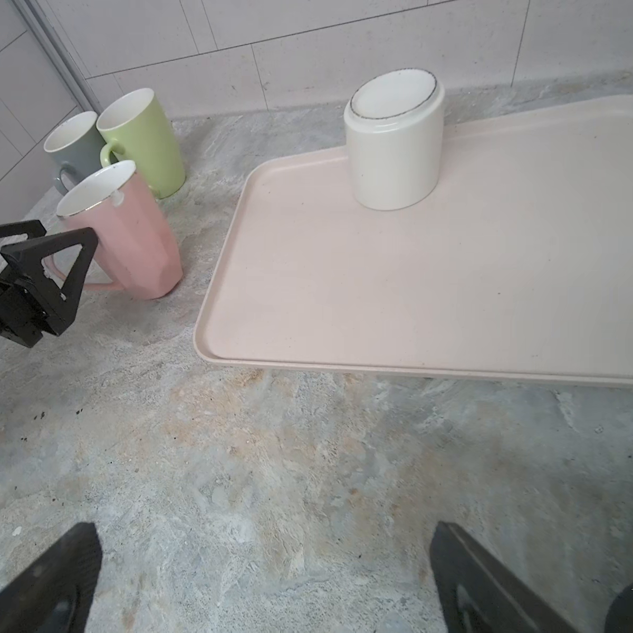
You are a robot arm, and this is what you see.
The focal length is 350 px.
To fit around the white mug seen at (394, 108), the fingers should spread 83 mm.
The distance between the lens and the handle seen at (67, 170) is 479 mm.
